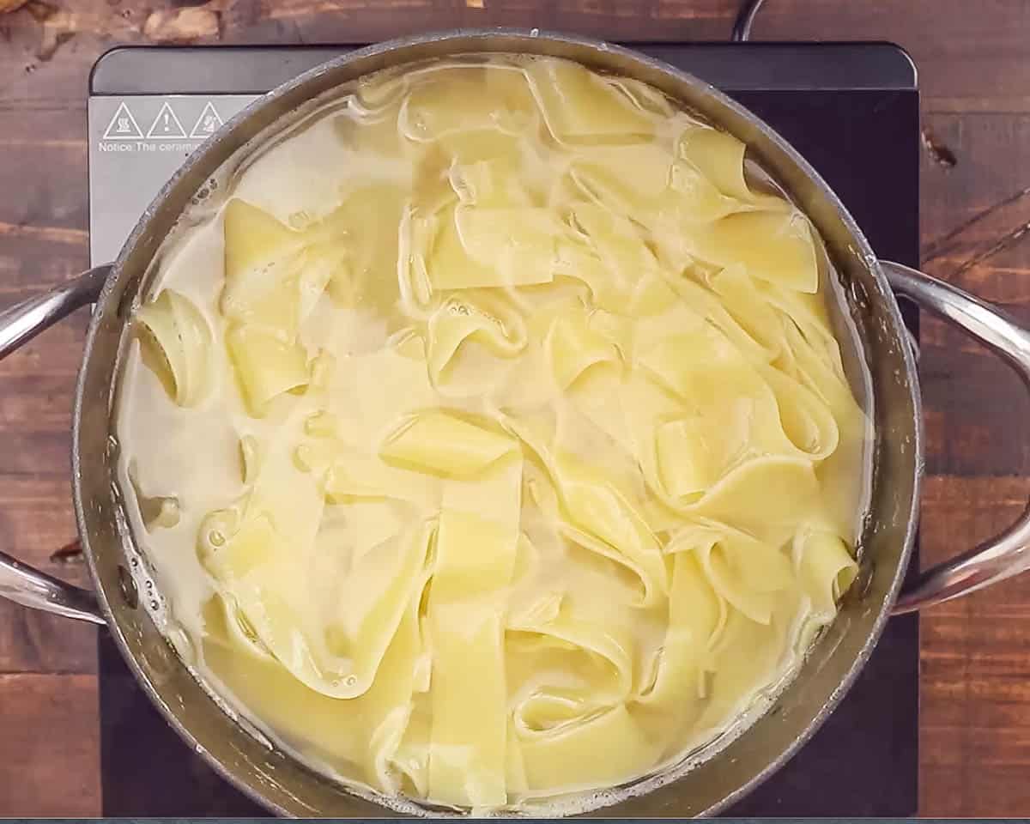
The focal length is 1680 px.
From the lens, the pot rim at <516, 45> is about 534 mm away.
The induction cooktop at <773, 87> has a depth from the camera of 586 mm.
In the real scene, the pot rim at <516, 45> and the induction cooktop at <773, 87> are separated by 104 mm, point to point.
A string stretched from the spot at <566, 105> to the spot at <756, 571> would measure 169 mm.
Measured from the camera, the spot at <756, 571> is 568 mm away.
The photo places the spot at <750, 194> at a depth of 560 mm.
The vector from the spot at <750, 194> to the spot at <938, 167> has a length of 109 mm.
